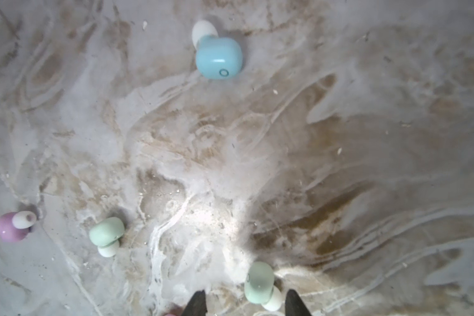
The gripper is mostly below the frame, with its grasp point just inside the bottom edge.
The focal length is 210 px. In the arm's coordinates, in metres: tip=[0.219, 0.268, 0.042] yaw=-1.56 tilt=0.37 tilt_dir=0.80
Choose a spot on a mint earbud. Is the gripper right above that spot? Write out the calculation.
Mint earbud: pixel (260, 282)
Spot straight below the gripper: (258, 270)
Gap right in the image ≈ 0.002 m
Gap up in the image ≈ -0.005 m
Image right, in the arm's axes = (cos(yaw), sin(yaw)) = (cos(-1.56), sin(-1.56)) = (0.011, -1.000)
Image up, in the arm's axes = (-sin(yaw), cos(yaw)) = (1.000, 0.011)
Move = gap right · image right + gap up · image up = 0.002 · (0.011, -1.000) + (-0.005) · (1.000, 0.011) = (-0.005, -0.002) m
New position = tip + move = (0.219, 0.268) + (-0.005, -0.002) = (0.214, 0.266) m
Distance to move = √((-0.005)² + (-0.002)²) = 0.005 m
Lined up (within 0.02 m)? 0.005 < 0.02, so yes
